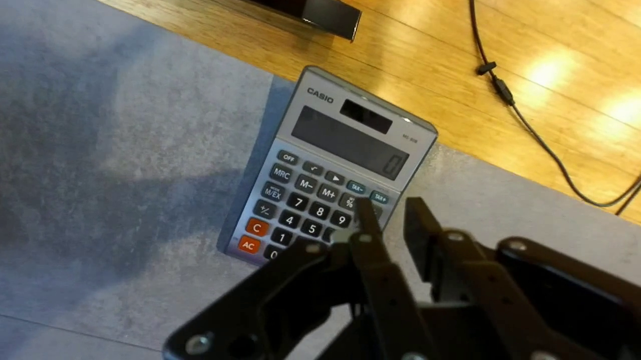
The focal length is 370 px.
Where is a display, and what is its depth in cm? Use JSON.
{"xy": [319, 129], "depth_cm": 25.2}
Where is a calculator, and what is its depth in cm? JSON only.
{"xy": [352, 144], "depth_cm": 25.8}
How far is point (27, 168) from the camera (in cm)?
24.3
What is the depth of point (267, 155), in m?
0.252
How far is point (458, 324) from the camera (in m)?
0.089
